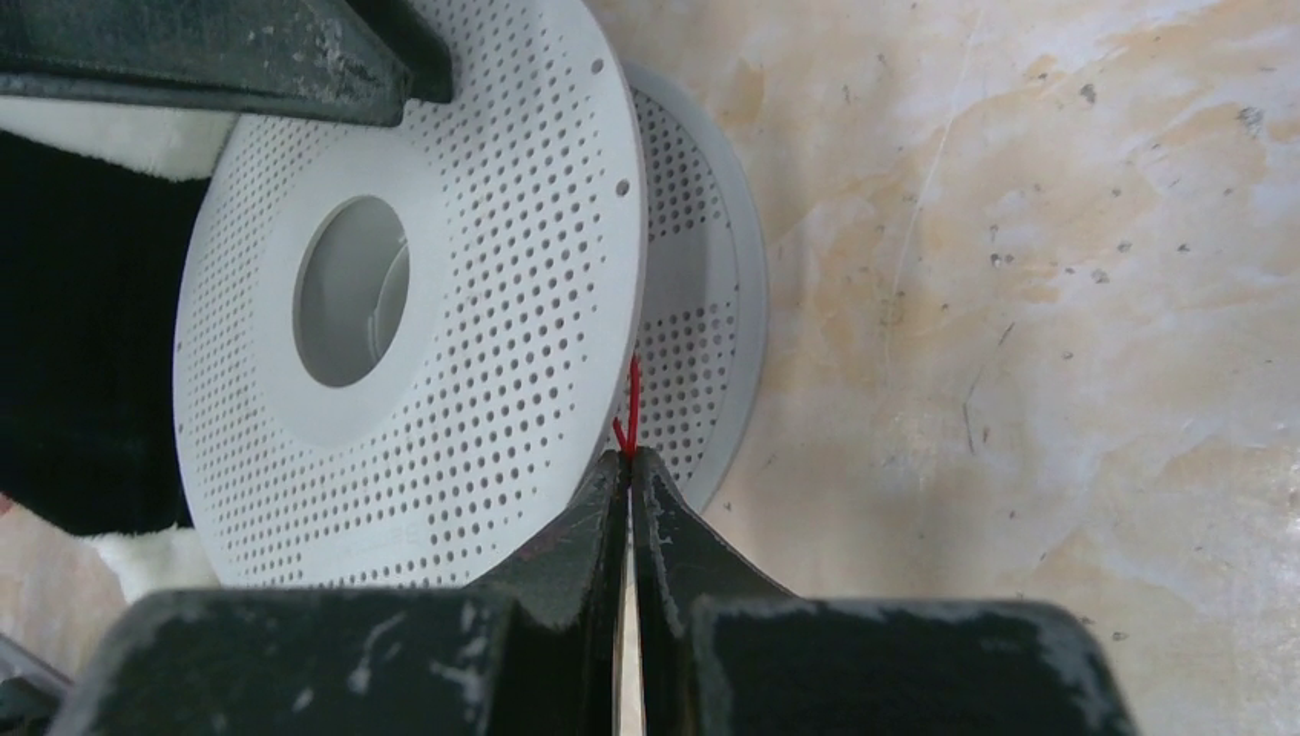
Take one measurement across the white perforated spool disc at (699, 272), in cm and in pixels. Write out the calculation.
Physical size ≈ 12.3 cm
Endpoints: (693, 102), (708, 502)
Size in pixels = √((708 - 693)² + (502 - 102)²) = 400 px
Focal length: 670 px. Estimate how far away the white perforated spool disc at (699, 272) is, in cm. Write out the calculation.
Distance from the camera = focal length · physical size / size in pixels = 670 · 12.3 / 400 = 20.6 cm
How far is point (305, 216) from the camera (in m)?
0.199
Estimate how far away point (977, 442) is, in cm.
15.4
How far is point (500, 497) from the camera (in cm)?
14.3
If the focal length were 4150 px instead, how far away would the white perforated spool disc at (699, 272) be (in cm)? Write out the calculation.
Distance from the camera = focal length · physical size / size in pixels = 4150 · 12.3 / 400 = 127.6 cm
